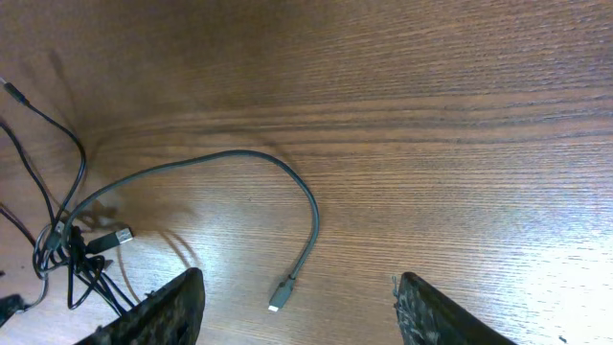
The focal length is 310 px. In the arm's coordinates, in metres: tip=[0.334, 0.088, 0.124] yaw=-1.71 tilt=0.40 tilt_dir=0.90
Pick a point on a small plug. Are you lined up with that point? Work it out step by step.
Small plug: at (282, 293)
Where the gripper would land: (369, 181)
Gap right in the picture ≈ -0.068 m
Gap up in the picture ≈ -0.105 m
Picture right, in the arm's axes = (cos(yaw), sin(yaw)) = (cos(-1.71), sin(-1.71)) = (-0.139, -0.990)
Picture up, in the arm's axes = (-sin(yaw), cos(yaw)) = (0.990, -0.139)
Move = gap right × picture right + gap up × picture up = -0.068 × (-0.139, -0.990) + (-0.105) × (0.990, -0.139) = (-0.094, 0.082) m
Target = tip + move = (0.334, 0.088) + (-0.094, 0.082) = (0.240, 0.170) m
Length of the move = √((-0.094)² + 0.082²) = 0.125 m
Lined up (within 0.02 m)? 0.125 ≥ 0.02, so no
